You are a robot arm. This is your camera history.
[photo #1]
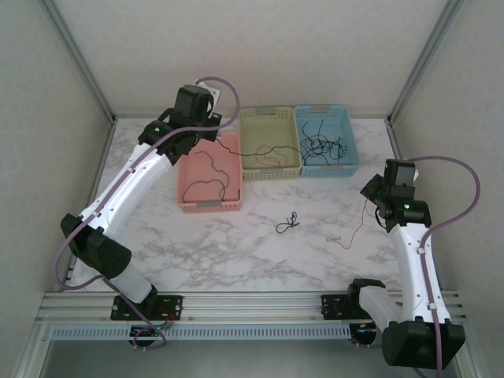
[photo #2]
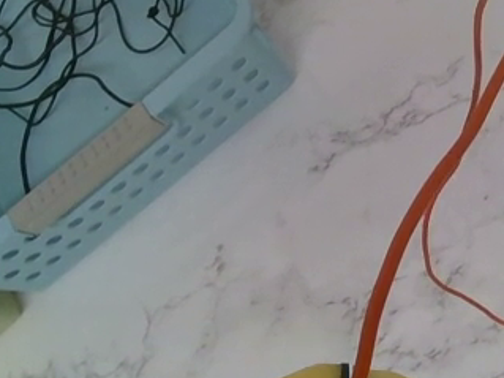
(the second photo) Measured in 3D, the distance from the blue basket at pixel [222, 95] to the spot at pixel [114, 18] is 14.6cm.
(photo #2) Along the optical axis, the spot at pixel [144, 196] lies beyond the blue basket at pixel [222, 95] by 5.5cm.
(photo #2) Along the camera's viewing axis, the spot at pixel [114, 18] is 40.7cm out.
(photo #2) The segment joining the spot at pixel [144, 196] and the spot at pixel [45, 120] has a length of 10.2cm.
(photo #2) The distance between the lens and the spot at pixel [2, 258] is 31.9cm.
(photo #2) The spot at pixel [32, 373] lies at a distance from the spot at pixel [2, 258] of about 8.7cm.
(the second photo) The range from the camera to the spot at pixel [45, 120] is 41.0cm.
